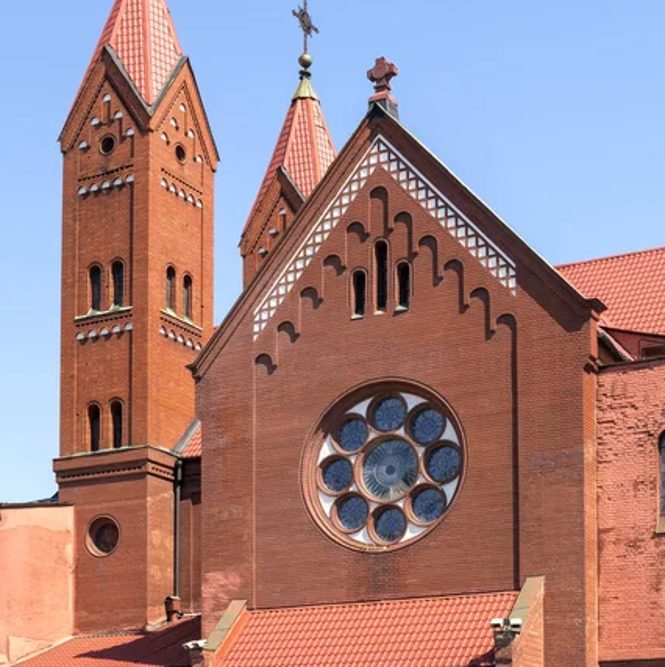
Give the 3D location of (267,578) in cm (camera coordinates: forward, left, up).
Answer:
(4929, 162, -612)

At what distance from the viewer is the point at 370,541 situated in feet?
158

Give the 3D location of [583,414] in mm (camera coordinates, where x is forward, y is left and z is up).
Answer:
(45538, -5772, -1870)

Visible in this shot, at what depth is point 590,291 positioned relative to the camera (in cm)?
5446

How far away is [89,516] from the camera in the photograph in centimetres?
5830

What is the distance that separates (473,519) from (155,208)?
1789 centimetres

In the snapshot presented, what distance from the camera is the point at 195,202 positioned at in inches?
2456

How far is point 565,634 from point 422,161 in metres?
12.3

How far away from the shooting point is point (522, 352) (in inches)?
1836

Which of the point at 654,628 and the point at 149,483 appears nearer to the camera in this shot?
the point at 654,628

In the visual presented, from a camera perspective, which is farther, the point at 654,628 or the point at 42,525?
the point at 42,525

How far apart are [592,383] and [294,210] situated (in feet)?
78.7

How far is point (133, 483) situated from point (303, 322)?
10074 millimetres

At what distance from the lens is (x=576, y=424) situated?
45570 millimetres

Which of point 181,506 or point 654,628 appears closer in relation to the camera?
point 654,628

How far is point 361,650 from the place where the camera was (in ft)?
151

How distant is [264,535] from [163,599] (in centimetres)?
838

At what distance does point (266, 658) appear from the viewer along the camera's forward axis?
4727cm

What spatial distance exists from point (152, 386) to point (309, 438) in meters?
10.5

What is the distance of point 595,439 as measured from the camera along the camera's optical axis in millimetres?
45952

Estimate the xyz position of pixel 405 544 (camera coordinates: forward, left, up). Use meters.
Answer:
(47.37, -1.74, -5.05)
